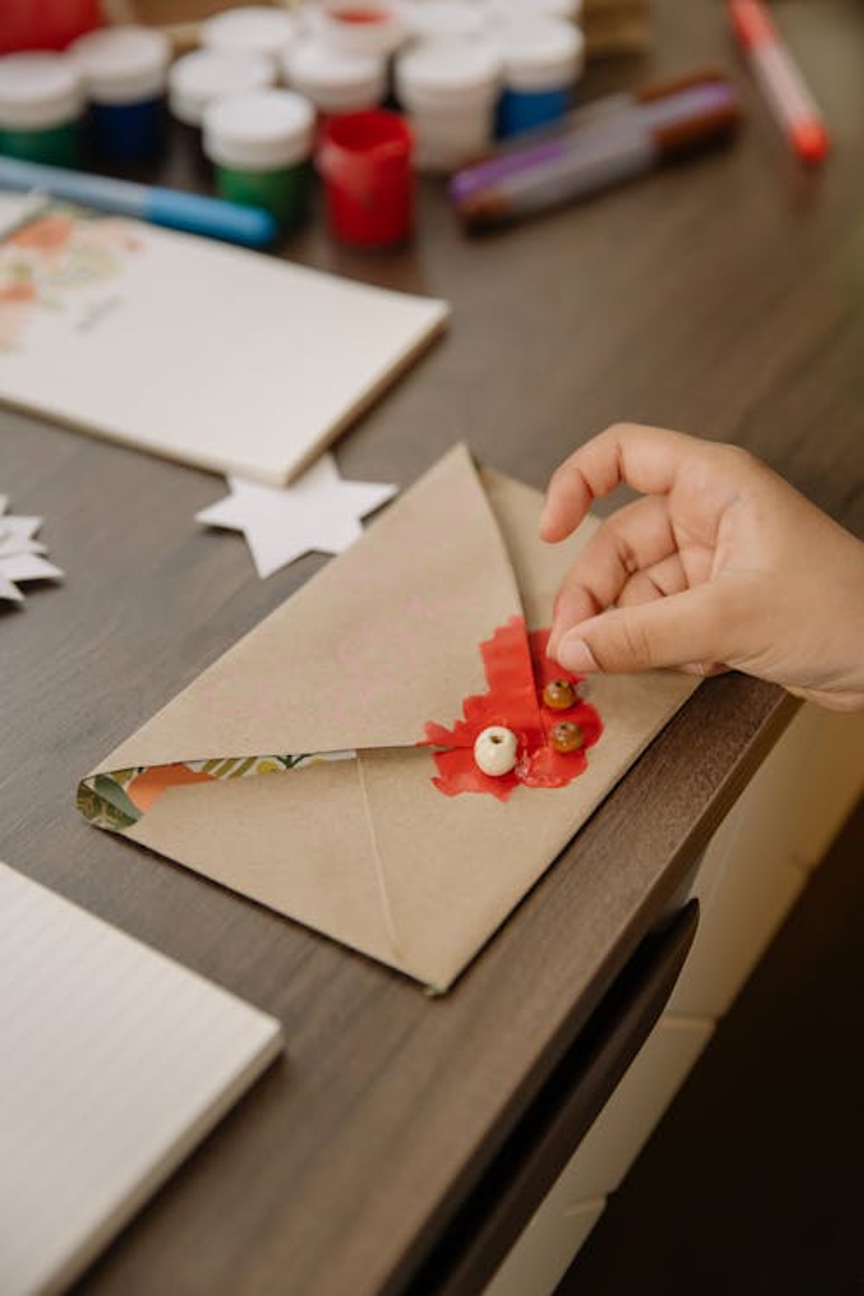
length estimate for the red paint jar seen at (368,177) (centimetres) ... 4.2
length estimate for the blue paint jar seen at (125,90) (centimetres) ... 4.5
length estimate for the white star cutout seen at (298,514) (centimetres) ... 5.5
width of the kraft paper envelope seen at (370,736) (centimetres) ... 12.6
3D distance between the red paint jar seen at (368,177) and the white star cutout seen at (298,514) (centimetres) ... 13.2
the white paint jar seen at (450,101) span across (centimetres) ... 3.2
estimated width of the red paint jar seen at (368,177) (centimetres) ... 2.8
